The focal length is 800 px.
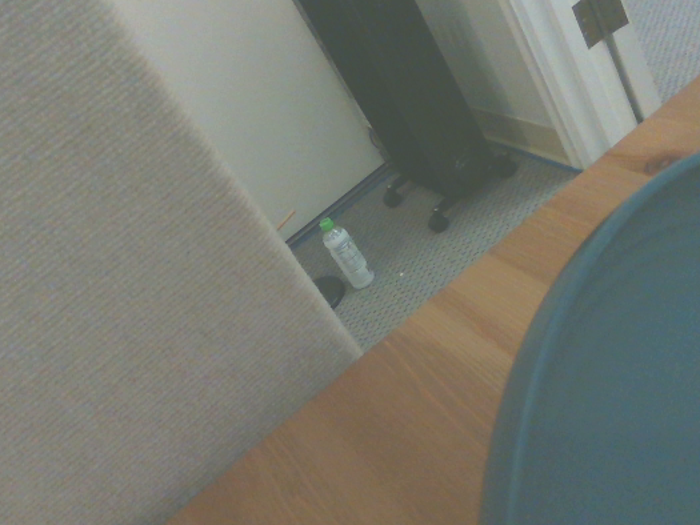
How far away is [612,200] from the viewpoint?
49.5 centimetres

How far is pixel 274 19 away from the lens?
2.01 meters

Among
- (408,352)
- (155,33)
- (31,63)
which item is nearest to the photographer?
(31,63)

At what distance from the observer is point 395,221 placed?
2122 mm

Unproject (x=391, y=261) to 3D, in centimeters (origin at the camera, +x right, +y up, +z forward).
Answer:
(10.2, 0.2, 199.7)

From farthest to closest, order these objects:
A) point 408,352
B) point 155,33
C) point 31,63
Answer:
point 155,33 → point 408,352 → point 31,63

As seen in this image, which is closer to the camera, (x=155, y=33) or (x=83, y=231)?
(x=83, y=231)

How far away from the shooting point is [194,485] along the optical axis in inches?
19.94

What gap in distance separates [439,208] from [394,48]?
1.375ft

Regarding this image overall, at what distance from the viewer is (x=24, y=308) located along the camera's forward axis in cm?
42.4

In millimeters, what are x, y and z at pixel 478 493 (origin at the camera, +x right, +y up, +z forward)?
(59, -108, 382)

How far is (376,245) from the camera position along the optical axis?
82.08 inches

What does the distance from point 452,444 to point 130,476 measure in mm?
200

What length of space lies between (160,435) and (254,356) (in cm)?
7.3

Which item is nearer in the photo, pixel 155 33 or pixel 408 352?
pixel 408 352

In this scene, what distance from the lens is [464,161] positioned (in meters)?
1.95

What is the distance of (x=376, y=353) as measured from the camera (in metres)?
0.50

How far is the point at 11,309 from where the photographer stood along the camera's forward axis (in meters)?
0.42

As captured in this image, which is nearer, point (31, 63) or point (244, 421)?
point (31, 63)

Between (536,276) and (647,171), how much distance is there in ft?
0.32

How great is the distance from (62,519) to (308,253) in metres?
1.76

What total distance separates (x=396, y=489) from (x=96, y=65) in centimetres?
26.2

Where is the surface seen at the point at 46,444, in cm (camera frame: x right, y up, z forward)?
(-17.1, -10.3, 45.1)
